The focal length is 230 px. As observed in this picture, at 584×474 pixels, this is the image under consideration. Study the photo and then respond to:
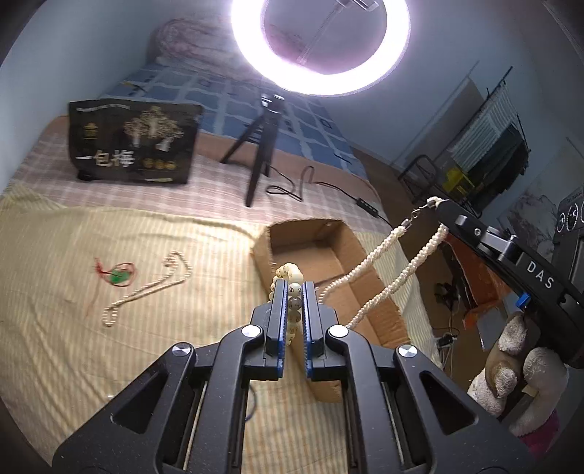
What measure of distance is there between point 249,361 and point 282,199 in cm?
40.9

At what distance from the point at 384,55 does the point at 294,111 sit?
706mm

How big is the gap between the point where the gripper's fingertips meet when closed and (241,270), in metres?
0.20

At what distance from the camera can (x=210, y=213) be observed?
0.35 meters

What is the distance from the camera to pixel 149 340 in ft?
0.66

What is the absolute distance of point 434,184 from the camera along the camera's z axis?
1.64 meters

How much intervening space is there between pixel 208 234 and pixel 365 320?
0.30 m

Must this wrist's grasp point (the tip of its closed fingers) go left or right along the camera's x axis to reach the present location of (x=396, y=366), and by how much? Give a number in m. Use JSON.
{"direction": "right", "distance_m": 0.036}

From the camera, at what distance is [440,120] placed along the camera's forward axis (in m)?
1.68

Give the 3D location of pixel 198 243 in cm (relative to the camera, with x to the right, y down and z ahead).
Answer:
(-13.8, 2.0, 31.2)

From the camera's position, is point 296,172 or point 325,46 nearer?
point 325,46

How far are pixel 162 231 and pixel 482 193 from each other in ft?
9.74

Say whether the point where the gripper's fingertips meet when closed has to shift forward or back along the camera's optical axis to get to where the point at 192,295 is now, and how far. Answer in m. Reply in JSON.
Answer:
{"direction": "forward", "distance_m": 0.133}

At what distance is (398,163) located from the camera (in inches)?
83.05

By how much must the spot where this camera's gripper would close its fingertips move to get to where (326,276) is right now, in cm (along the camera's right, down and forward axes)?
(5.9, 4.4, 24.8)

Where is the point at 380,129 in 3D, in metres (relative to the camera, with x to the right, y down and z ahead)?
(0.793, -0.914, 1.786)

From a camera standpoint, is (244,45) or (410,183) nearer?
(244,45)

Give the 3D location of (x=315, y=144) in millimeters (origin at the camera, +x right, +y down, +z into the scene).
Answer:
(82, -305, 758)

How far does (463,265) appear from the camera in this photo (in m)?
1.34

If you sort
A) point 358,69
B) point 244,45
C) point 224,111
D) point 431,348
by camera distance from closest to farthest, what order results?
point 244,45 < point 358,69 < point 431,348 < point 224,111

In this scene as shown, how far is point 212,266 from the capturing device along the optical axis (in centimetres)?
30.2

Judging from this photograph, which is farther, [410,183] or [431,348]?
[410,183]

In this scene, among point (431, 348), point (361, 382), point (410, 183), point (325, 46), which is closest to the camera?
point (361, 382)

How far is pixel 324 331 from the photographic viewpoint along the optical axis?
81 millimetres

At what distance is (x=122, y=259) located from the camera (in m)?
0.24

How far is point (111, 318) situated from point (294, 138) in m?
0.71

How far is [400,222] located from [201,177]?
4.651ft
